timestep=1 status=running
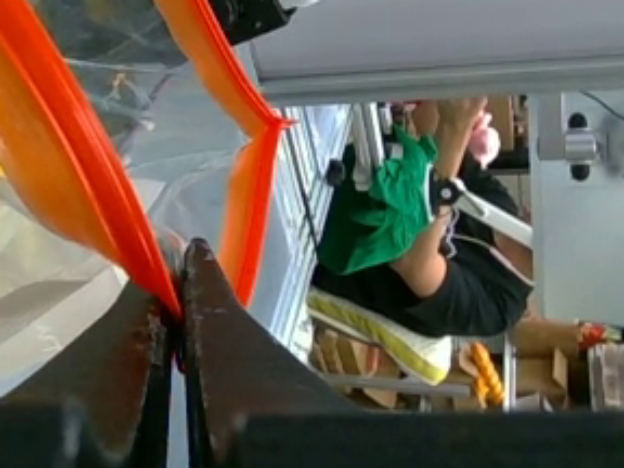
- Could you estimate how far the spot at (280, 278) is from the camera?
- 100.2 centimetres
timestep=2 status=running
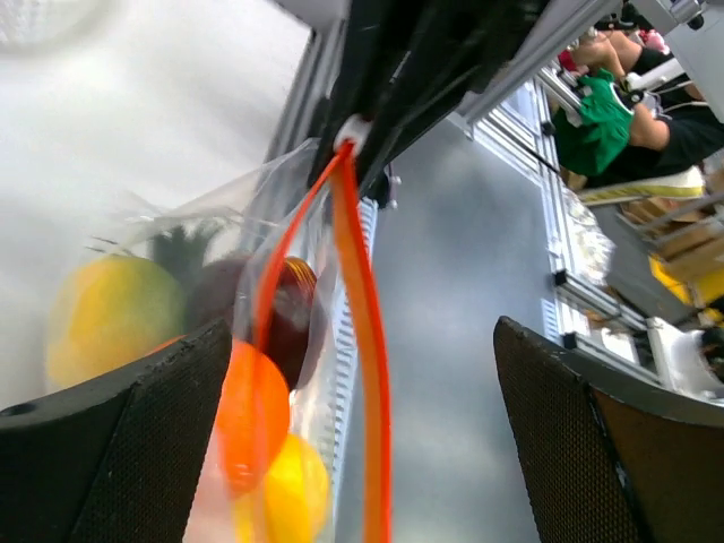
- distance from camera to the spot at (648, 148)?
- 145.5 centimetres
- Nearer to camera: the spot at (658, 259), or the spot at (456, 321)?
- The spot at (456, 321)
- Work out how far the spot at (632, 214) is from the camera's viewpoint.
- 393.3 centimetres
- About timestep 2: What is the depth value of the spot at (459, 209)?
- 70.4 centimetres
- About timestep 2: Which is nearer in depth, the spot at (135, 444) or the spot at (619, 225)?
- The spot at (135, 444)
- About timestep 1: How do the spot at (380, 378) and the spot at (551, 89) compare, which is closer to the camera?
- The spot at (551, 89)
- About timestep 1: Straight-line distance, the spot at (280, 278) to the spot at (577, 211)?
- 41.8 centimetres
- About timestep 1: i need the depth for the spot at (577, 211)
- 115.9 centimetres
